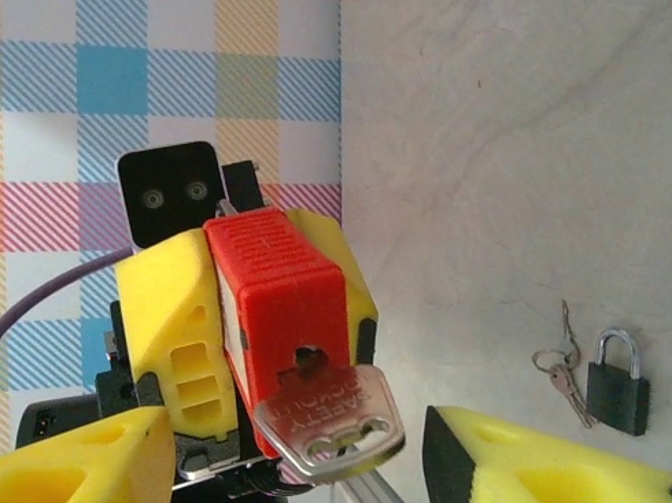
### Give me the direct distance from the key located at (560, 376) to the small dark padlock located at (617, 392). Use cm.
5.0 centimetres

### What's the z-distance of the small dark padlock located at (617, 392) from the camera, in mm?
275 millimetres

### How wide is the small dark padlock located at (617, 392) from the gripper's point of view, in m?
0.030 metres

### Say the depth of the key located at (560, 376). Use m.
0.324 metres

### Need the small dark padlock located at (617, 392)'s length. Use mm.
52 millimetres

